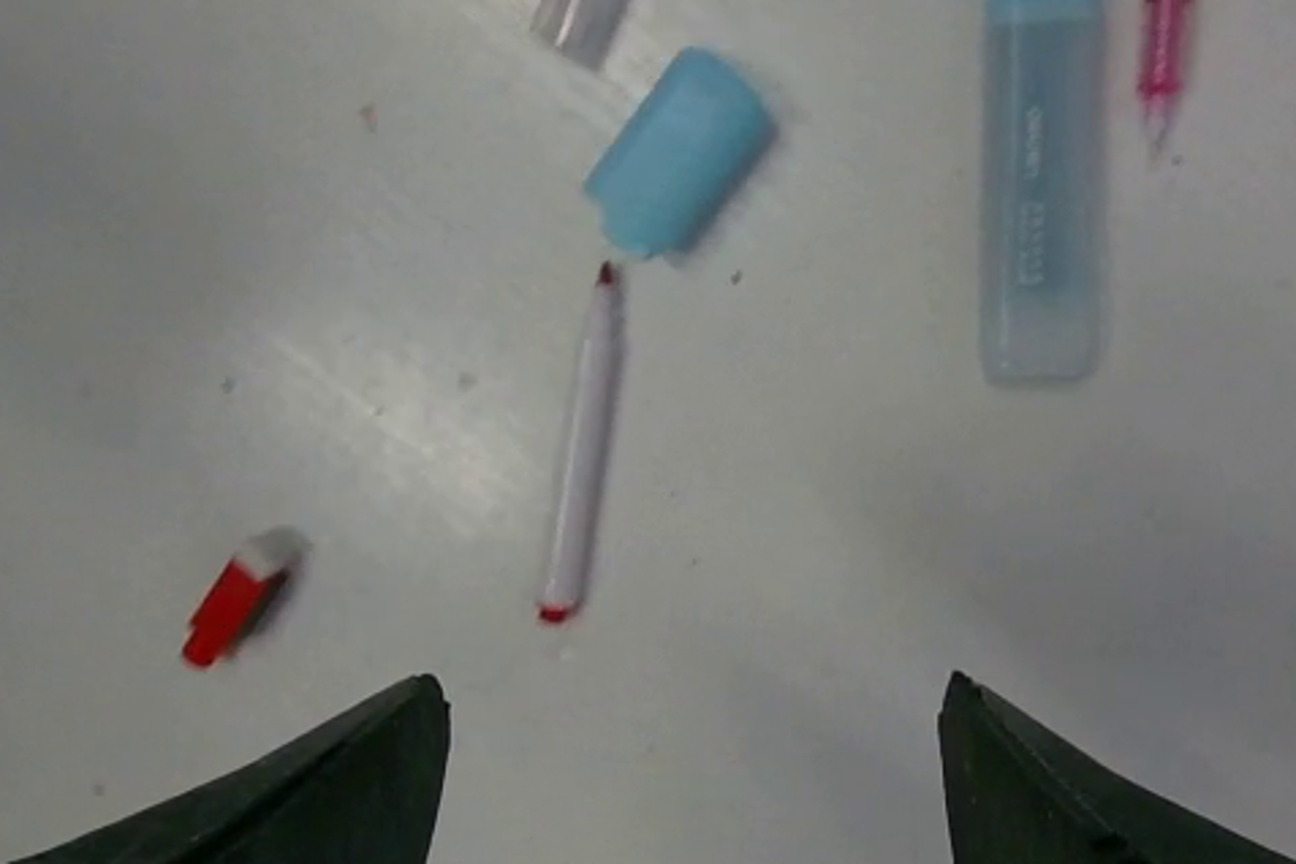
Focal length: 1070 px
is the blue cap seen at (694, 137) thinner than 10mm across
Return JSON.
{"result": false}

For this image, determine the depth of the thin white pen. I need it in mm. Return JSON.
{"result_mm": 260}

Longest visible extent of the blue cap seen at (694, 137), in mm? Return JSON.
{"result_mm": 44}

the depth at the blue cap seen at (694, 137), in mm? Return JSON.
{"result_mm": 226}

